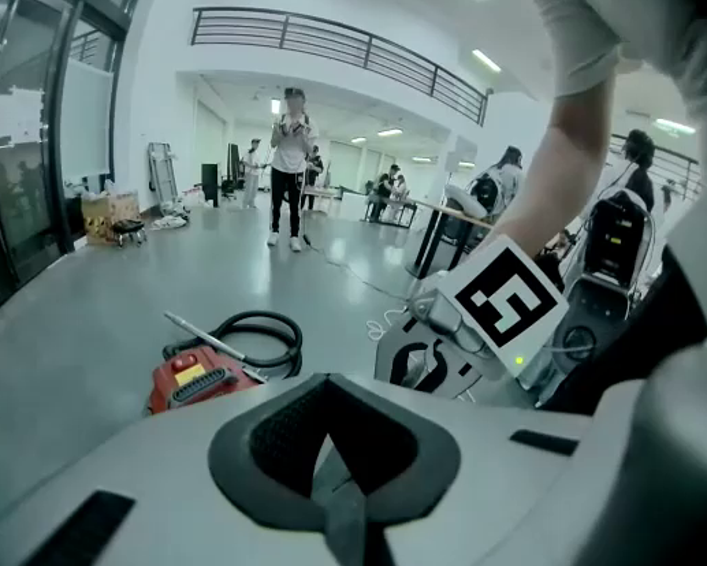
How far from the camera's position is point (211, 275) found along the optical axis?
132.6 cm

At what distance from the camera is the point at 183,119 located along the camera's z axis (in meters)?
2.334

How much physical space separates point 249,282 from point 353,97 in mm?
3897

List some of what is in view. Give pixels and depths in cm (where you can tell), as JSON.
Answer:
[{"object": "person", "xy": [287, 163]}, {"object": "vacuum cleaner", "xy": [200, 379], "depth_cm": 29.0}]

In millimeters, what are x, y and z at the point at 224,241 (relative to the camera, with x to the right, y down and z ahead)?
(-1362, -447, 1912)

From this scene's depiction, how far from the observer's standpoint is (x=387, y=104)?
10.234 ft

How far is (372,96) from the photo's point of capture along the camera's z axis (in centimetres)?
290.0

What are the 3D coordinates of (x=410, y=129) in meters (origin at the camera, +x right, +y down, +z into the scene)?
(1.512, -3.748, 4.335)

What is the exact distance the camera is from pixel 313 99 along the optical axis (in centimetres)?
328.3

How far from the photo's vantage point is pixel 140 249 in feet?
4.351

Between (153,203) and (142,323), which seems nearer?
(142,323)

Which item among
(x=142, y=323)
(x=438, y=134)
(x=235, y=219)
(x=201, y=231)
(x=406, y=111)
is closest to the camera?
(x=142, y=323)

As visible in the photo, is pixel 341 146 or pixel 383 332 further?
pixel 341 146

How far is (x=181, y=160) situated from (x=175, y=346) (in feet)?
13.227

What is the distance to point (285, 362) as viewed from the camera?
0.865m

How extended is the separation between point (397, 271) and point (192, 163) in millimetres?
4551

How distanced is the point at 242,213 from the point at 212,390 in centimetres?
338.9

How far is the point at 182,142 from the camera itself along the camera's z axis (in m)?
2.526
